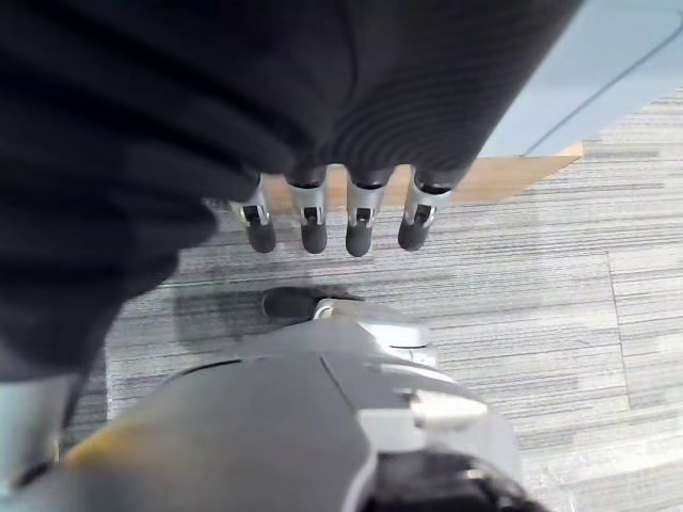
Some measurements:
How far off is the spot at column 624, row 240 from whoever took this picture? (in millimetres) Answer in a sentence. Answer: Measured from the camera, the spot at column 624, row 240 is 663 millimetres away.
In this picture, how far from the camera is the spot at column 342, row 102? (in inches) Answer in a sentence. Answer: Looking through the camera, the spot at column 342, row 102 is about 2.8 inches away.
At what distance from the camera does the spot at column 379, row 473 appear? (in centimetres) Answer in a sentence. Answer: In camera coordinates, the spot at column 379, row 473 has a depth of 6.8 centimetres.
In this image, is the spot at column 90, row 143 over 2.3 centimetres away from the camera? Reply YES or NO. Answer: YES
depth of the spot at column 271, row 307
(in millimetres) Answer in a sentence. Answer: In camera coordinates, the spot at column 271, row 307 has a depth of 585 millimetres.
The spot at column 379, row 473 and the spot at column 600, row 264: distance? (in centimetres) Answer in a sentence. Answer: distance from the spot at column 379, row 473 to the spot at column 600, row 264 is roughly 78.5 centimetres
